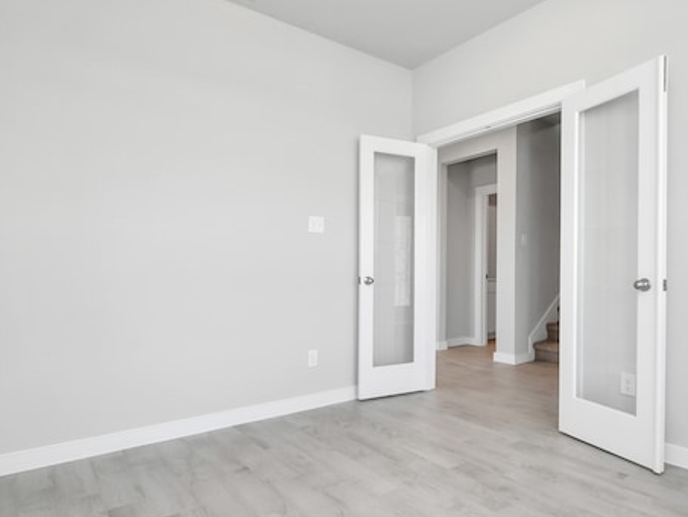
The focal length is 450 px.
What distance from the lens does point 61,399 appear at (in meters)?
2.66

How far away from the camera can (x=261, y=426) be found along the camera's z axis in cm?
316

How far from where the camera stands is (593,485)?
2.11m

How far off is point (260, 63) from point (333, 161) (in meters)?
0.89

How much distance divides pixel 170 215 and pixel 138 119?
61 centimetres

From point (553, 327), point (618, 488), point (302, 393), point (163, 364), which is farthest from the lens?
point (553, 327)

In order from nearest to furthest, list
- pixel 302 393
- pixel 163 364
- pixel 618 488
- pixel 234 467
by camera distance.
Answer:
pixel 618 488 → pixel 234 467 → pixel 163 364 → pixel 302 393

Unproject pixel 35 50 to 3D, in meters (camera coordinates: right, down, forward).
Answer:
(-1.68, -1.13, 2.67)

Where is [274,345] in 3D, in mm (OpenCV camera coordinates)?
(-510, 653, 3407)

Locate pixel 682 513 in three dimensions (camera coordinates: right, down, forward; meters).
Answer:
(1.48, 1.11, 1.83)

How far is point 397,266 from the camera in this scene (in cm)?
399

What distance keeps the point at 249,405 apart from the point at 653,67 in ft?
10.6

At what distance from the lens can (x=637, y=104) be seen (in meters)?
2.49

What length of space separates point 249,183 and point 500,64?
6.88 feet

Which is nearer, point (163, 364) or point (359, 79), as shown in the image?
point (163, 364)

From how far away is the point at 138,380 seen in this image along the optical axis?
9.48 ft

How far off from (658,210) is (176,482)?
286 centimetres

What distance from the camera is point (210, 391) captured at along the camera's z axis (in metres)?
3.14

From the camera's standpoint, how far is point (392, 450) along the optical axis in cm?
264

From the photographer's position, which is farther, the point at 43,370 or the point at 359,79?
the point at 359,79

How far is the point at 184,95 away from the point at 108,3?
615 millimetres

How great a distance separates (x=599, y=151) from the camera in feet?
8.91

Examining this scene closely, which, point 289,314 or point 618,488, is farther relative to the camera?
point 289,314
